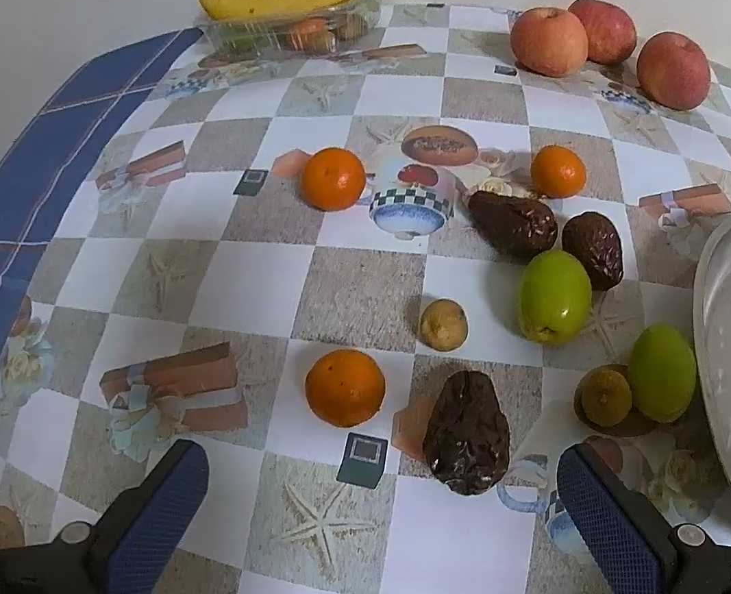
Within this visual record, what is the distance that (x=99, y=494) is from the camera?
0.182 meters

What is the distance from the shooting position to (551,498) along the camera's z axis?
0.161m

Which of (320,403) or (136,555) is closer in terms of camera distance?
(136,555)

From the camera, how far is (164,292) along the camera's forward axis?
24.1 centimetres

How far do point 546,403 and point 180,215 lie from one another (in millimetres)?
257

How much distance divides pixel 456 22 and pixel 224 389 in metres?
0.421

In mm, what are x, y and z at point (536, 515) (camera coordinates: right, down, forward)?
(76, 97, 158)

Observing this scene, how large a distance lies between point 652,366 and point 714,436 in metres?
0.047

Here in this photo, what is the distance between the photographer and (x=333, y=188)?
0.234 m

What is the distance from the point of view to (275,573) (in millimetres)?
159

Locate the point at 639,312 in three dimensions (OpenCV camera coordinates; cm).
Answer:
(15.4, 0.7, 20.1)

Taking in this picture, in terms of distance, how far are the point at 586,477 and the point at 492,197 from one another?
0.564 feet

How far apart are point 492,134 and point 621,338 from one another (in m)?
0.164

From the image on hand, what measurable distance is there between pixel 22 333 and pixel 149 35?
47.8 cm

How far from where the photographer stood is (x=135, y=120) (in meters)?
0.348

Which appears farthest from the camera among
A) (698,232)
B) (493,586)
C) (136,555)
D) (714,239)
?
(698,232)

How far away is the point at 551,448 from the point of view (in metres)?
0.173

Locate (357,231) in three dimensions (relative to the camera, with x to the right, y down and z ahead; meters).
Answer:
(-0.005, -0.038, 0.246)

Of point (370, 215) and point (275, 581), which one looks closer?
point (275, 581)

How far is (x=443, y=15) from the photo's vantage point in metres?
0.386

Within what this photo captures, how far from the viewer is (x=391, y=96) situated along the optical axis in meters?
0.304

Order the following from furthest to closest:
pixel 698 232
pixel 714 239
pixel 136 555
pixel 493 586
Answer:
1. pixel 698 232
2. pixel 714 239
3. pixel 493 586
4. pixel 136 555

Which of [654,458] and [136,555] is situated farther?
[654,458]
